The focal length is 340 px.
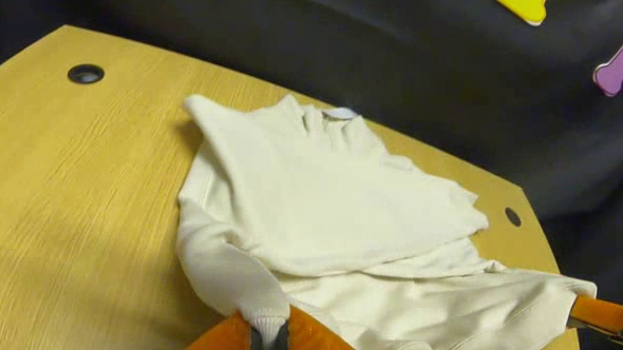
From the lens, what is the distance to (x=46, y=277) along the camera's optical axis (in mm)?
188

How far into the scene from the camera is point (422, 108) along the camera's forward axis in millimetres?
621

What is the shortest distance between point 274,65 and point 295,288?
17.05 inches

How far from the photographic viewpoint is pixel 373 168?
44.9 centimetres

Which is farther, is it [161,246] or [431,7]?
[431,7]

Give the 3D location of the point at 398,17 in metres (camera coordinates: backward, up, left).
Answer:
(-0.490, 0.293, -0.150)

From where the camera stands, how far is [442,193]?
1.539ft

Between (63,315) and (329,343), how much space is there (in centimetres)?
20.3

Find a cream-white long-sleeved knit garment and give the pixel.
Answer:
(341, 229)

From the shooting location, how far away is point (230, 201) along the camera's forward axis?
30.1 centimetres

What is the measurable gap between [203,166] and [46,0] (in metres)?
0.531

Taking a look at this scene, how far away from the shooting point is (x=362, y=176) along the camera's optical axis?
42.6 cm

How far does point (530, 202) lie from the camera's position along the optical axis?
2.294 ft

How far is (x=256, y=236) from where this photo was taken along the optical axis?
0.932ft

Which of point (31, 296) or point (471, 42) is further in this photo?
point (471, 42)

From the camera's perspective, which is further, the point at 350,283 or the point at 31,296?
the point at 350,283

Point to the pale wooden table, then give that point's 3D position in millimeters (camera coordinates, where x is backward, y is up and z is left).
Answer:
(24, 248), at (-193, -69, 228)

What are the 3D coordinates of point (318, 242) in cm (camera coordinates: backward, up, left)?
(-31.8, -7.4, -0.7)

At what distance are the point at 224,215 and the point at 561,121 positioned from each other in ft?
2.303
